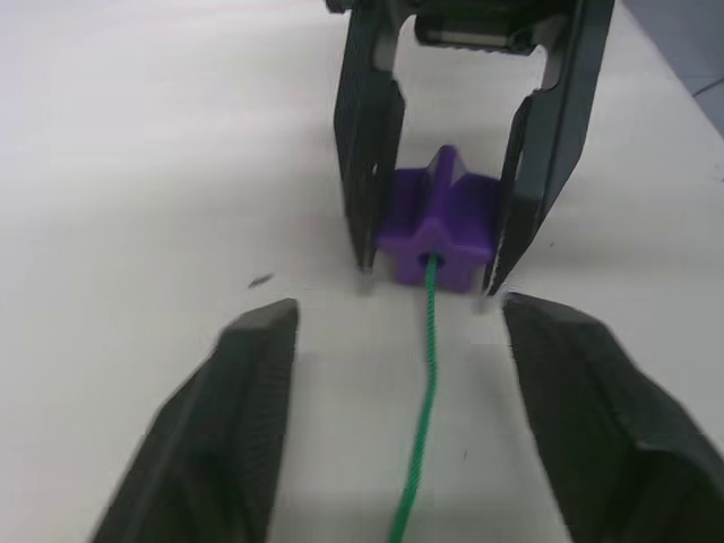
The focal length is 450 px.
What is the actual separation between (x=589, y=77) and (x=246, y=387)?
10.0 cm

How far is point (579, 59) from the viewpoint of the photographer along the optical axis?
0.100 m

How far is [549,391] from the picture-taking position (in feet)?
0.256

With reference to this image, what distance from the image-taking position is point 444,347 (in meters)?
0.116

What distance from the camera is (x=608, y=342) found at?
0.069m

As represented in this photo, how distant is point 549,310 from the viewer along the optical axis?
8.2cm

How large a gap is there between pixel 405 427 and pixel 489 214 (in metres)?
0.058

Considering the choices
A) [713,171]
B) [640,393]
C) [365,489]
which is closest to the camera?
[640,393]

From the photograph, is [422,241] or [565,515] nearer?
[565,515]

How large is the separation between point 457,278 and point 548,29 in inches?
2.66

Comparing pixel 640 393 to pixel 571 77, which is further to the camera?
pixel 571 77

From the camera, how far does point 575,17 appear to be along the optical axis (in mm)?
99

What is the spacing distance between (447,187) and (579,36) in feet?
0.146

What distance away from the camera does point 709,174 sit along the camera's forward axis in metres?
0.142

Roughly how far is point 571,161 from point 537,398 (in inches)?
2.22

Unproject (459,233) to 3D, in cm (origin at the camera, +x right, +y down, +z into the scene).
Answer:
(2.5, -0.9, 11.3)

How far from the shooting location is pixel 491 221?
11.6 centimetres

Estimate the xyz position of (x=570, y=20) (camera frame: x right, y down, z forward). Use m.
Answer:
(0.048, -0.057, 0.101)

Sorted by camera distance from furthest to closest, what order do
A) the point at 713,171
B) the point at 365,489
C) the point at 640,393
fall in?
the point at 713,171 > the point at 365,489 > the point at 640,393

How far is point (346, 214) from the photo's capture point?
0.394ft

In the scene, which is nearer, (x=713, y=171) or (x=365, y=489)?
(x=365, y=489)

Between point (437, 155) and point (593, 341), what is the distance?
0.233 ft

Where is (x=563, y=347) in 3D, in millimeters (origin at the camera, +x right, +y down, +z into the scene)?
(33, 13, 72)
